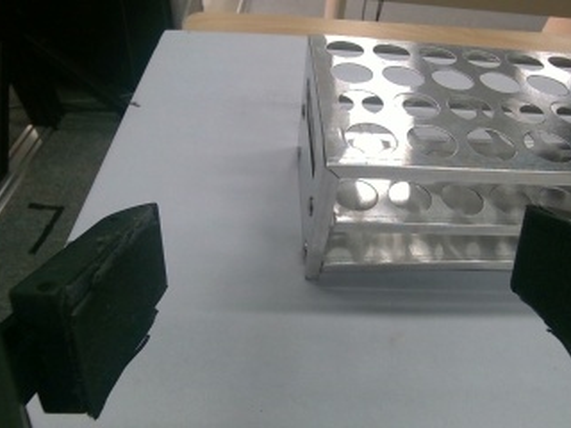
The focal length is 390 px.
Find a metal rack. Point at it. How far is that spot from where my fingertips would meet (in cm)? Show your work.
Where the fingertips would meet: at (330, 239), depth: about 11.4 cm
Metal rack: at (457, 132), depth: about 14.9 cm
Ahead = object depth - fingertip depth = 14.9 - 11.4 = 3.5 cm
Right of the fingertips: about 5.2 cm
Down from the fingertips: about -3.9 cm
Distance = sqrt(ahead^2 + right^2 + down^2) = sqrt(3.5^2 + 5.2^2 + (-3.9)^2) = 7.4 cm
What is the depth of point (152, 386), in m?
0.147
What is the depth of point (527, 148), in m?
0.146
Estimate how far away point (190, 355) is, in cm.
15.6
